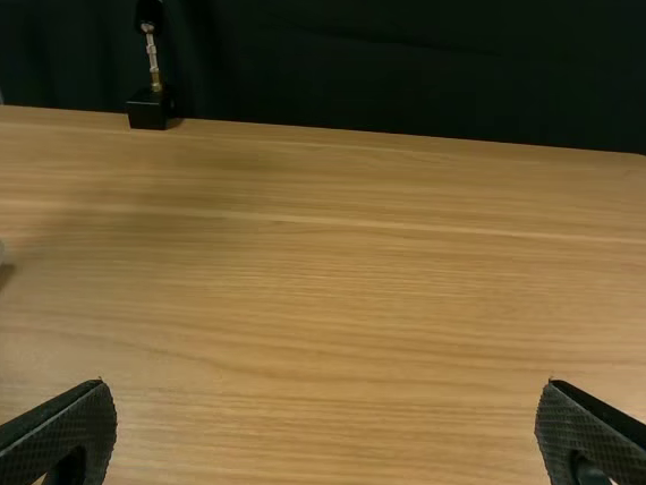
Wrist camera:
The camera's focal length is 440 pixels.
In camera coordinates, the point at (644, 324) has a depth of 33.5 centimeters.
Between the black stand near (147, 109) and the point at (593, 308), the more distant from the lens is the black stand near (147, 109).
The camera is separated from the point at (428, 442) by 24.5 centimeters.
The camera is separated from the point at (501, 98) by 67.7 centimeters.
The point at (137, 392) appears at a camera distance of 25.7 centimeters.
